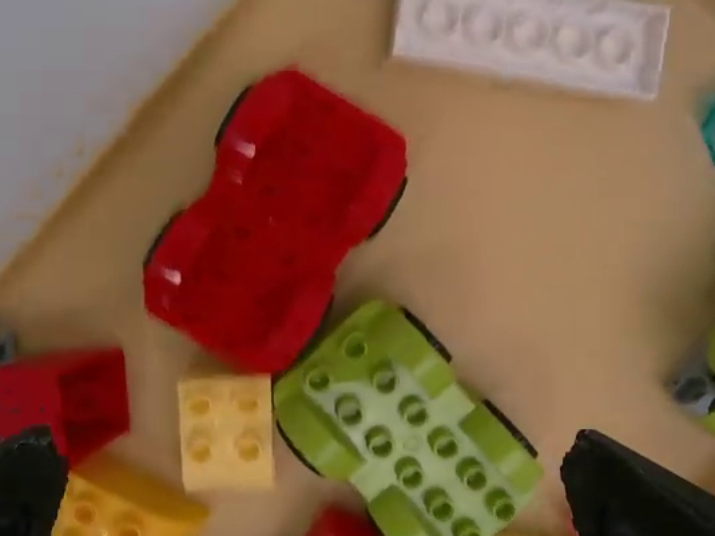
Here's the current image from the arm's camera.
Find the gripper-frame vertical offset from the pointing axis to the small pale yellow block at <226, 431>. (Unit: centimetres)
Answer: Down by 6.1 centimetres.
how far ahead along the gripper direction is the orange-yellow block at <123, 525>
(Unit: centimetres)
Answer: 5.5 centimetres.
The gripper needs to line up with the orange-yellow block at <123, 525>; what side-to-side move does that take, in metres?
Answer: Left by 0.067 metres.
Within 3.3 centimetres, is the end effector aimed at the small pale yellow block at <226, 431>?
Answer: Nope.
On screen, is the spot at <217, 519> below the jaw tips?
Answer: Yep.
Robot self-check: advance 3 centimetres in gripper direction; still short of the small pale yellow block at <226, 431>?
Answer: Yep.
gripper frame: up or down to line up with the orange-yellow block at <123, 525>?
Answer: Down.
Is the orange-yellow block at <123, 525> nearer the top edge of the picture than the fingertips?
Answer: Nope.
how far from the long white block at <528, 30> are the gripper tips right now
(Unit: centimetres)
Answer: 16.5 centimetres.
